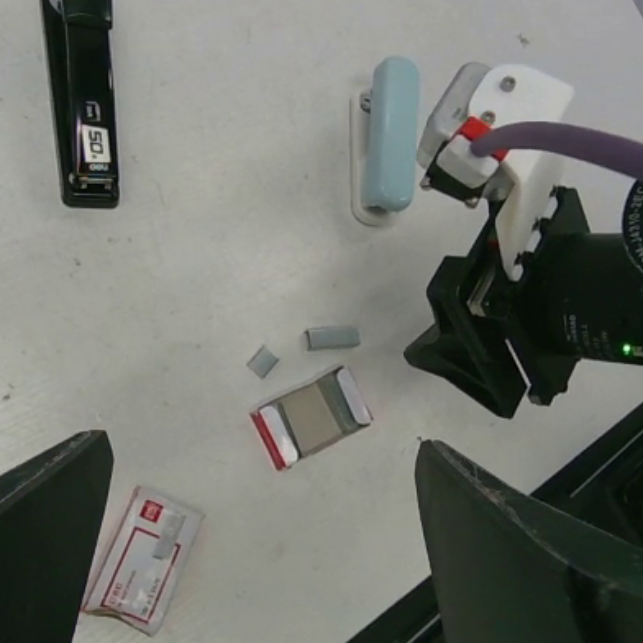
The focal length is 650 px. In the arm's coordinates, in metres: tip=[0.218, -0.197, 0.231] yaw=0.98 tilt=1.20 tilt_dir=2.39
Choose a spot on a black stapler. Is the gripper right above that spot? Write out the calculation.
Black stapler: at (76, 2)
Spot straight below the gripper: (113, 513)
Offset right in the image: about -0.053 m
Offset up in the image: about 0.256 m
Image right, in the arm's axes = (cos(yaw), sin(yaw)) = (cos(0.98), sin(0.98)) = (0.557, 0.830)
Image up, in the arm's axes = (-sin(yaw), cos(yaw)) = (-0.830, 0.557)
Move = offset right * image right + offset up * image up = -0.053 * (0.557, 0.830) + 0.256 * (-0.830, 0.557) = (-0.242, 0.099) m
Goal = tip + move = (0.218, -0.197) + (-0.242, 0.099) = (-0.024, -0.098) m
Distance to move = sqrt((-0.242)^2 + 0.099^2) = 0.261 m
Lined up (within 0.02 m)? 0.261 >= 0.02, so no
